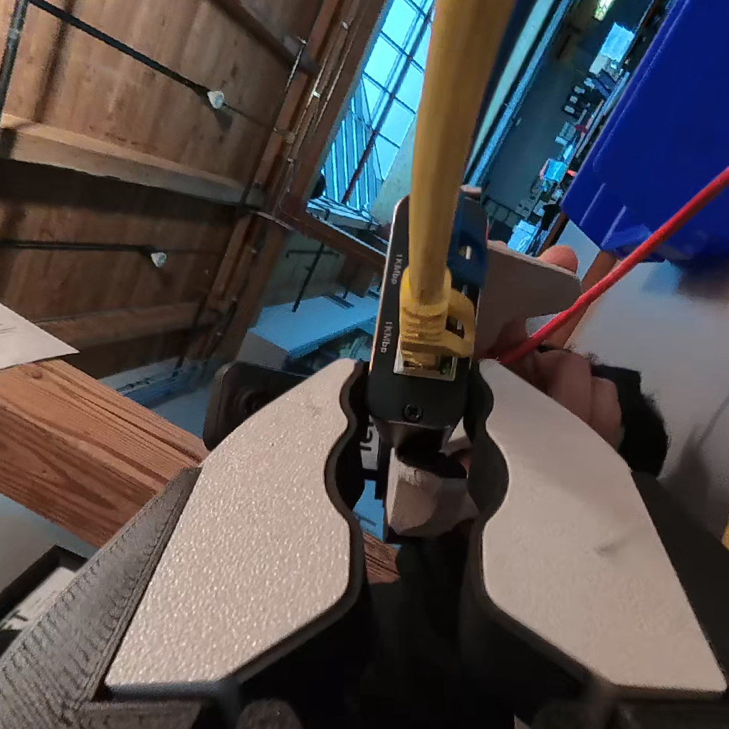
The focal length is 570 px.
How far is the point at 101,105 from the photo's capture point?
3.742 meters

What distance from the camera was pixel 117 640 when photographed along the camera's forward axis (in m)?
0.068

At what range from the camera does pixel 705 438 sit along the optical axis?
0.804 feet

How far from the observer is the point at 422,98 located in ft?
0.243

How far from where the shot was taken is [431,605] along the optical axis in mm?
319

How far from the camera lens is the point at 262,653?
0.065m

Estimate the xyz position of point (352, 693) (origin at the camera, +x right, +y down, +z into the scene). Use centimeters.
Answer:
(-0.5, 20.4, 34.0)

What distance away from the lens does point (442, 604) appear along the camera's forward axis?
311mm

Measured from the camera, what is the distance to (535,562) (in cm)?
7.4

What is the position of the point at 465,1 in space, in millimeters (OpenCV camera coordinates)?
(11, -36, 60)

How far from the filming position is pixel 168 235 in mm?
4994

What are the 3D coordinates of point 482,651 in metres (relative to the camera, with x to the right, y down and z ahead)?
(0.016, 0.037, 0.070)
